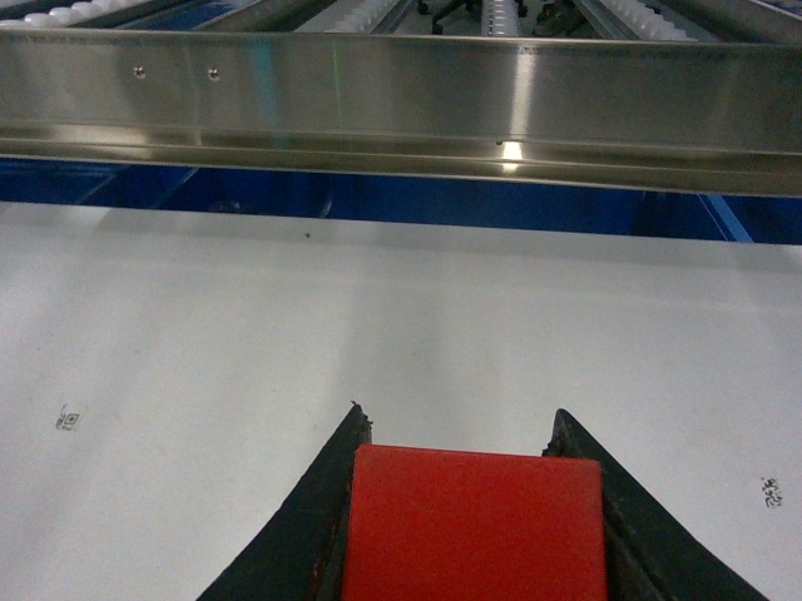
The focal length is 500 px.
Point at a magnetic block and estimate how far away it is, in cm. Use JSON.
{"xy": [449, 525], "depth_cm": 6.7}
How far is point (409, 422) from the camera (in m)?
0.34
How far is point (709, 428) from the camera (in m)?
0.33
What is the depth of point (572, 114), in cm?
33.9
